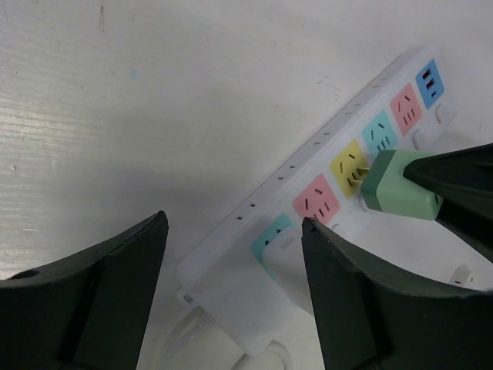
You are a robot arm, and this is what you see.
Which direction and how far sideways to align the fingertips with the white plug at pixel (283, 258)? Tell me briefly. -> About 0.028 m to the right, I think.
Would the hand remain short of the power strip at pixel (403, 111) following a 0.06 m forward move along its axis? -> yes
Is the power strip at pixel (403, 111) to the gripper's left or to its right? Tell me briefly. -> From what I can see, right.
